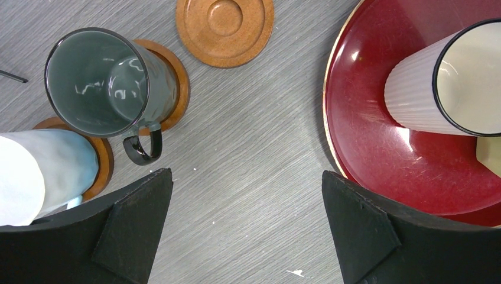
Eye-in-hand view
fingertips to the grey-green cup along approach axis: 15.0 cm.
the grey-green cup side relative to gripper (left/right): Left.
